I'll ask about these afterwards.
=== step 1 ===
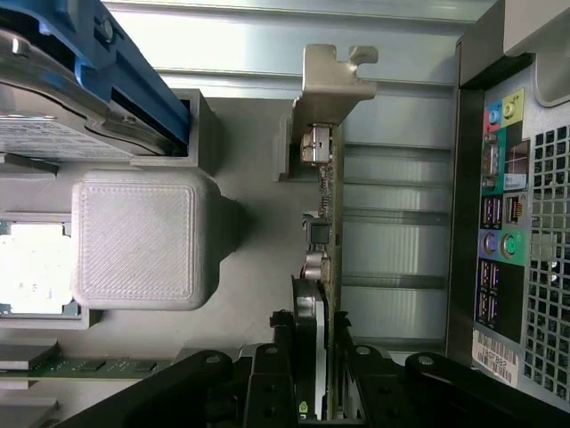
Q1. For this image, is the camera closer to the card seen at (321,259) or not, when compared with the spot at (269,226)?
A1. Yes

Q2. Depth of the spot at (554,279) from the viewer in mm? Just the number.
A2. 146

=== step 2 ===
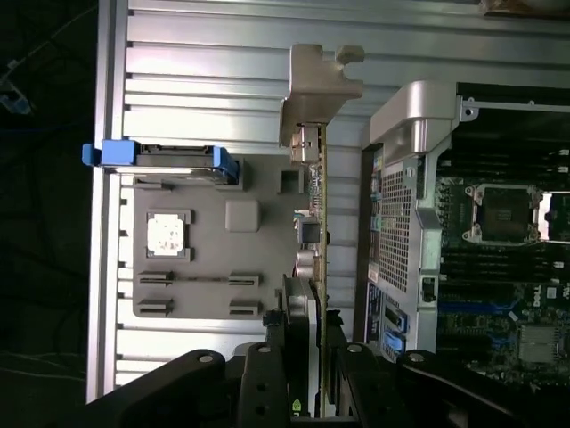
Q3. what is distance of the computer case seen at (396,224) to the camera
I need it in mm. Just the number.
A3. 339

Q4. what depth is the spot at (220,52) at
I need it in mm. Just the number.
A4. 445

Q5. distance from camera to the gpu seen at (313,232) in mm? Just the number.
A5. 149

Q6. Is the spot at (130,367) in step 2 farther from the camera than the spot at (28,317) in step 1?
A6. Yes

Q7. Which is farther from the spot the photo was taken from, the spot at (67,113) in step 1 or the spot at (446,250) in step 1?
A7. spot at (446,250) in step 1

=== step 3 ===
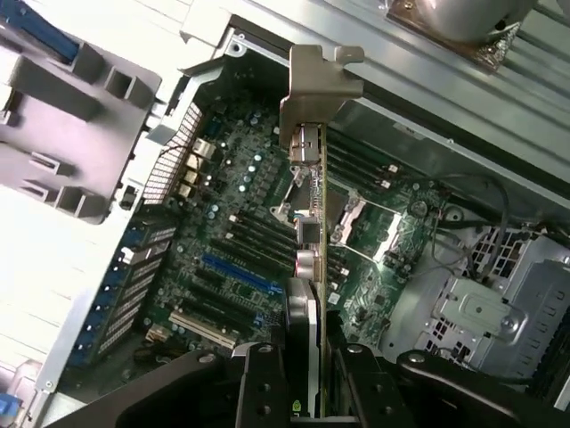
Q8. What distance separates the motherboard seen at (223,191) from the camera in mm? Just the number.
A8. 430

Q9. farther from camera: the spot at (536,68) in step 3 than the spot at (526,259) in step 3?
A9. Yes

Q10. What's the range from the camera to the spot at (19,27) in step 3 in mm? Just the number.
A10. 316

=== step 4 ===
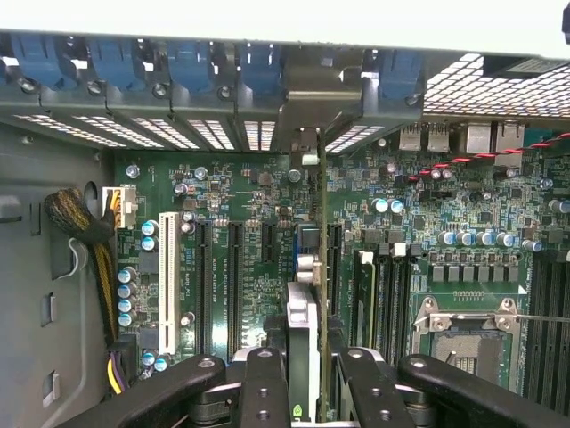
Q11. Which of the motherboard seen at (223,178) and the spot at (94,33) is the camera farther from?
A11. motherboard seen at (223,178)

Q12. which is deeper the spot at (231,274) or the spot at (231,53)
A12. spot at (231,274)

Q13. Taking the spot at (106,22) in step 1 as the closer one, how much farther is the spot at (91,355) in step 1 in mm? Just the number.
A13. 124

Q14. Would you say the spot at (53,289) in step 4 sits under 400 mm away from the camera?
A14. Yes

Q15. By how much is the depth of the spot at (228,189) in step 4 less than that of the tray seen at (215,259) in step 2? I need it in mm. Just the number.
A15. 222

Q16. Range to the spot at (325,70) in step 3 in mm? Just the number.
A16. 117

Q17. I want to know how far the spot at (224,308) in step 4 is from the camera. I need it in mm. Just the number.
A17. 226

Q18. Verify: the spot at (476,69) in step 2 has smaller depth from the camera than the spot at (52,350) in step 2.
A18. Yes

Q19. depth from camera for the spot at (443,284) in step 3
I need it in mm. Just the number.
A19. 455

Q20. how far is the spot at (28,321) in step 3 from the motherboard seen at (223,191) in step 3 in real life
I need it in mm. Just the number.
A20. 311

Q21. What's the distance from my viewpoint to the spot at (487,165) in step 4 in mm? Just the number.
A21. 209

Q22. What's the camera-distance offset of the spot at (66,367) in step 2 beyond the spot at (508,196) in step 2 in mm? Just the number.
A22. 881

